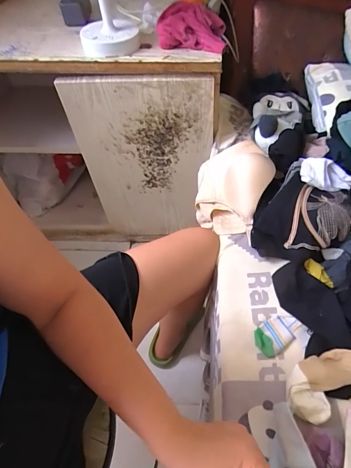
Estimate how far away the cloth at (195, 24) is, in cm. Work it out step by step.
Edges: (156, 27), (225, 27)
Physical size ≈ 15.4 cm
Size in pixels = 225 - 156 = 69 px
Focal length ≈ 310 px
Distance from the camera = focal length × physical size / size in pixels = 310 × 15.4 / 69 = 69.2 cm
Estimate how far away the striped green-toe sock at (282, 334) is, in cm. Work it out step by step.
Edges: (260, 352), (295, 318)
Physical size ≈ 8.2 cm
Size in pixels = √((295 - 260)² + (352 - 318)²) = 49 px
Distance from the camera = focal length × physical size / size in pixels = 310 × 8.2 / 49 = 51.9 cm
